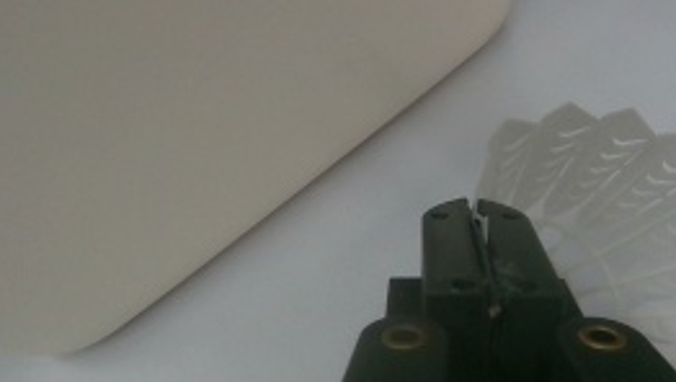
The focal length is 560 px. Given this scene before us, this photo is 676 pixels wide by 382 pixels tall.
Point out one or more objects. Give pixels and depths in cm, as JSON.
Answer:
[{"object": "shuttlecock", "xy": [643, 246], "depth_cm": 14.4}]

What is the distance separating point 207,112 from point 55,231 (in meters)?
0.051

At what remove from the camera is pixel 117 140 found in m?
0.155

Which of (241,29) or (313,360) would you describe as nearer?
(241,29)

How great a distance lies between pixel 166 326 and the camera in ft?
0.683

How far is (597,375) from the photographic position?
0.060m

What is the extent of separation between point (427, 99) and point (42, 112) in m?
0.146

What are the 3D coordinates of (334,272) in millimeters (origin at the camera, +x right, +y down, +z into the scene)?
(-1, 29, 203)

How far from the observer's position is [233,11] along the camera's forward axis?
0.496 ft

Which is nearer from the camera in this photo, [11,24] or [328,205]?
[11,24]

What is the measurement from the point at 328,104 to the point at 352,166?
39 mm

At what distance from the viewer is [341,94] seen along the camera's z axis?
0.196m

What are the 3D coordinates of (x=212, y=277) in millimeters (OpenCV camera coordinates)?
(-46, 32, 215)

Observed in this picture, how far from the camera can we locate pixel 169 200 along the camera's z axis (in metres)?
0.178

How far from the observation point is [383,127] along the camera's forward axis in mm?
235

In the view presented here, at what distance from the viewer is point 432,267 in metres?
0.087

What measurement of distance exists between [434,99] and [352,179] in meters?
0.051

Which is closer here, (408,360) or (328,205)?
(408,360)
